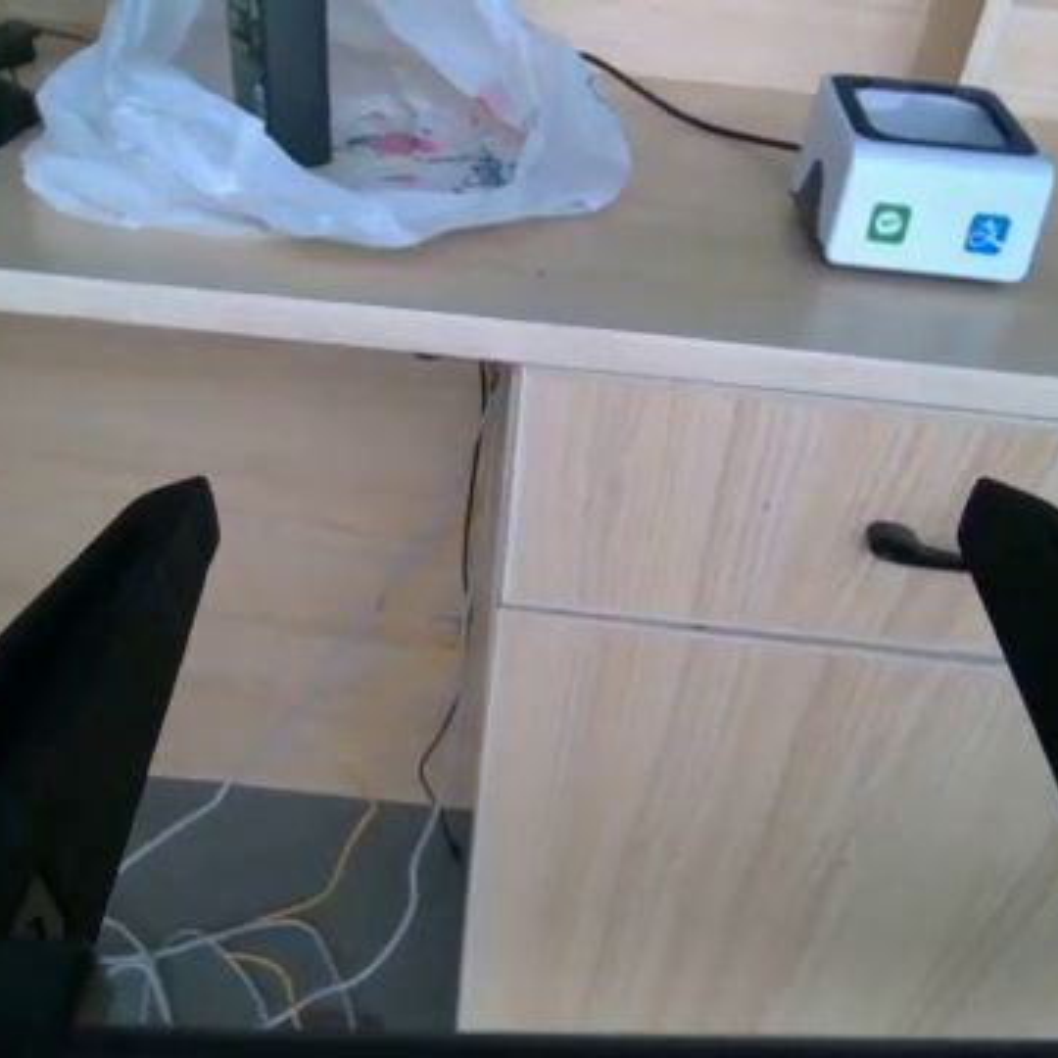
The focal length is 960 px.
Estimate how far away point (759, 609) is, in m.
0.468
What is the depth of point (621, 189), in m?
0.528
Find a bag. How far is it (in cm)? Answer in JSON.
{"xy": [477, 130], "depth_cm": 56.7}
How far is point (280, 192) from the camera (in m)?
0.367
